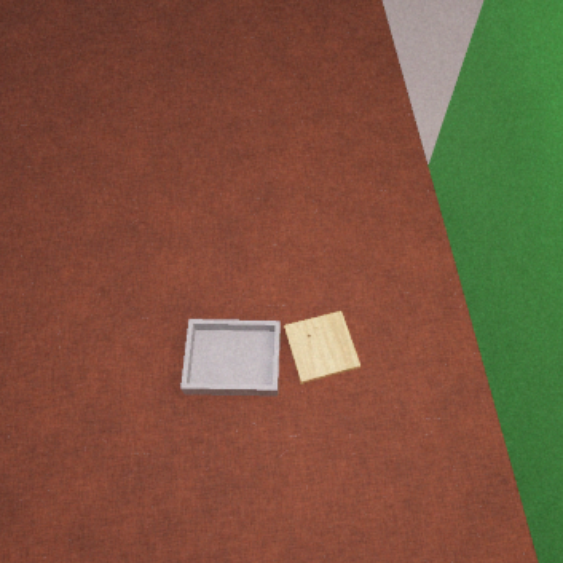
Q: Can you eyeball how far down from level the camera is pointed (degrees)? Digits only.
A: 61
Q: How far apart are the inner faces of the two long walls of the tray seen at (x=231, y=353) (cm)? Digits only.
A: 8.4
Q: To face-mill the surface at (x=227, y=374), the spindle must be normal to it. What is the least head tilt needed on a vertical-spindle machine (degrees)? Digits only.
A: 0
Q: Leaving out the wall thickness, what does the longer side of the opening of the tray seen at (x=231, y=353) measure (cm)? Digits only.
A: 11.0
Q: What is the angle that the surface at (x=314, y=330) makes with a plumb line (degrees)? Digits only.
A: 90
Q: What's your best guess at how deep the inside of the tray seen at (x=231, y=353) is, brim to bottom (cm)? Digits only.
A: 2.1
